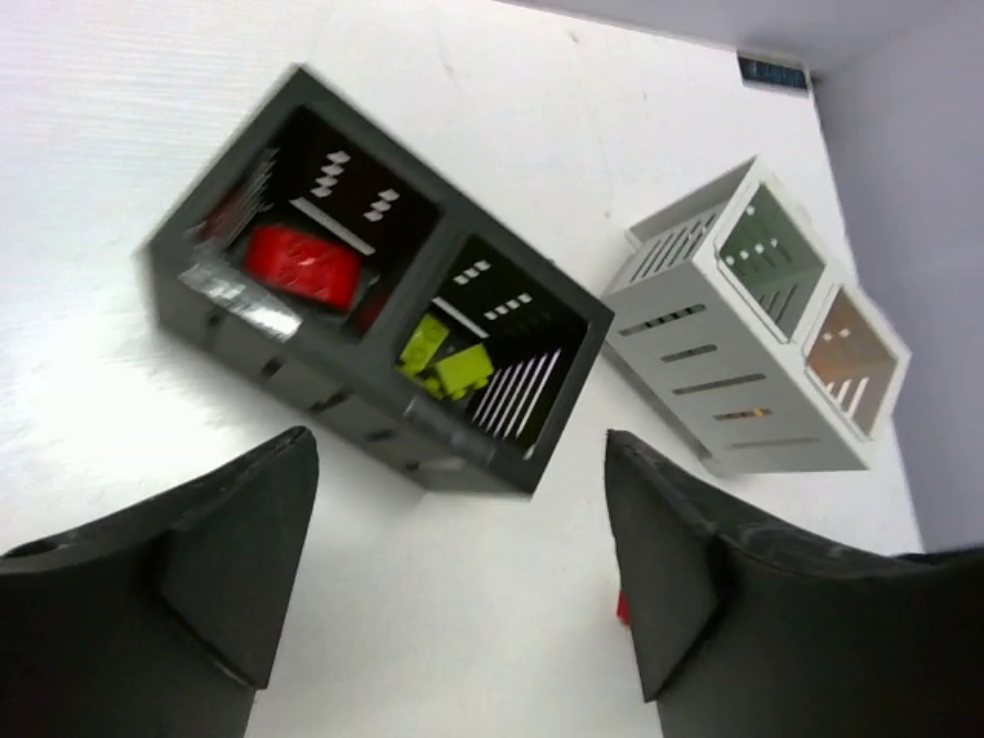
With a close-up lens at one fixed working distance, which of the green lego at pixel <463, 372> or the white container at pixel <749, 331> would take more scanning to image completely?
the white container
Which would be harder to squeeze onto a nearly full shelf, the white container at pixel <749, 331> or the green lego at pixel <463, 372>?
the white container
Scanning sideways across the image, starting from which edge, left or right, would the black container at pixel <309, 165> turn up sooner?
left
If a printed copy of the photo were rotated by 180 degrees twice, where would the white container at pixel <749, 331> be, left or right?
right
